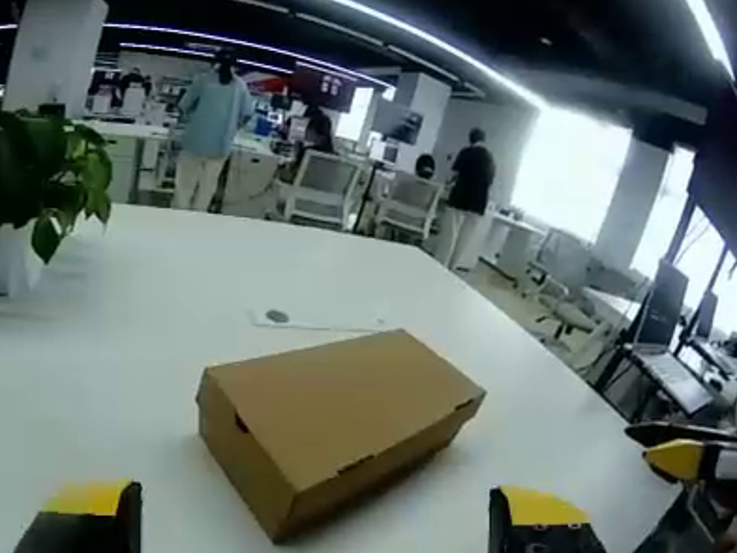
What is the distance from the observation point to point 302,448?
288mm

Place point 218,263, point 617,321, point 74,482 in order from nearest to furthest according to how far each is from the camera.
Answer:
point 74,482
point 218,263
point 617,321

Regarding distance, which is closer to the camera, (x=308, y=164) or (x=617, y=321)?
(x=617, y=321)

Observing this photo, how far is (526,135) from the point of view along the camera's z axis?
16.375ft

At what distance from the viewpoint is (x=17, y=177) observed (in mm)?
349

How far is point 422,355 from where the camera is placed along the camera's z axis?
502mm

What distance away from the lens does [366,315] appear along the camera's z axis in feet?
2.550

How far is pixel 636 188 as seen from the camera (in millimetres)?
3789

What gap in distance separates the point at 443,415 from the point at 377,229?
10.437ft

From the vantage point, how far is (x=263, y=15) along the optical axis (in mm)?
4566

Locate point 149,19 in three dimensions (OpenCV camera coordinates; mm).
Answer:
(-3124, -4030, 4385)

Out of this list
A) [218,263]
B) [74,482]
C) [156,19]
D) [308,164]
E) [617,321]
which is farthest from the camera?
[156,19]

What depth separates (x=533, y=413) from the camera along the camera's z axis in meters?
0.633

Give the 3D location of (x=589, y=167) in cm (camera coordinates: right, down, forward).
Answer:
(279.4, -138.3, 426.9)

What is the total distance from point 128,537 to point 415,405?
1.153ft

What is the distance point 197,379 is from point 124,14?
256.79 inches

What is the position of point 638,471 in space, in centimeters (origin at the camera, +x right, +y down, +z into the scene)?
(52.1, 34.1, 54.4)

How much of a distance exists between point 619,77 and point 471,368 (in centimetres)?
416.3

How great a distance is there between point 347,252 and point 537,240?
3.954 m

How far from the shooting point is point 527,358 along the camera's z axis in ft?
2.771

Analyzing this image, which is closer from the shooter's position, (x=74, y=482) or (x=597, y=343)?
(x=74, y=482)

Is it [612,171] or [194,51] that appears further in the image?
[194,51]

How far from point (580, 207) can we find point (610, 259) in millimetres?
759
